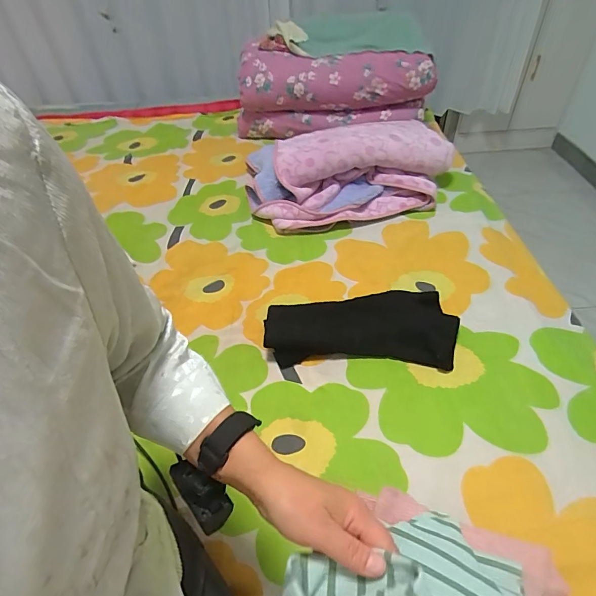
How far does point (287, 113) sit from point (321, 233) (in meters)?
0.574

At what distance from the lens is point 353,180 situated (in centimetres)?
107.0

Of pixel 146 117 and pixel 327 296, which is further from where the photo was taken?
pixel 146 117

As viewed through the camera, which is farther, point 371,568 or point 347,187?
point 347,187

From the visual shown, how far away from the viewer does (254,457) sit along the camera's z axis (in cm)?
33.5

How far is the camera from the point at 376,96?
1.248 metres

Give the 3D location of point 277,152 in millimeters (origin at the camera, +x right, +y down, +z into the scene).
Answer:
(-55, -392, 1053)

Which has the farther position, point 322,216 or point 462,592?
point 322,216

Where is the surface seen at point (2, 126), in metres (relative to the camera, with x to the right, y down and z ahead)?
(-0.133, -0.077, 0.177)

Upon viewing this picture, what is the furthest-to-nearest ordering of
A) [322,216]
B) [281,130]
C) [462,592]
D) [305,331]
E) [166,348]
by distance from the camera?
[281,130], [322,216], [305,331], [462,592], [166,348]

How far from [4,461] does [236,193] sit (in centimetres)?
108.1

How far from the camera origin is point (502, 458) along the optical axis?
1.934 feet

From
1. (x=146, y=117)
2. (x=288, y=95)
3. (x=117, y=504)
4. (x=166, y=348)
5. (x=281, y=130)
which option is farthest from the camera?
(x=146, y=117)

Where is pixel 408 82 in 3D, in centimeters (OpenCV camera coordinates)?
(33.3, -65.3, 118.8)

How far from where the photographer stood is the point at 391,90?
1214 mm

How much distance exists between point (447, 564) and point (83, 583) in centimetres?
39.2

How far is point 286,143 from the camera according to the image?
1.095 m

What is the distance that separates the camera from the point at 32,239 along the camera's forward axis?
187mm

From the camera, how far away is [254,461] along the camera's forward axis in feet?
1.088

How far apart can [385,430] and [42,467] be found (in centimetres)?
52.6

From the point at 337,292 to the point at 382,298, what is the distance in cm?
10.1

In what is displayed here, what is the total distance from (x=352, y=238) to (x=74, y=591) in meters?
0.880

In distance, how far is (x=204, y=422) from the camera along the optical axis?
35.0 cm
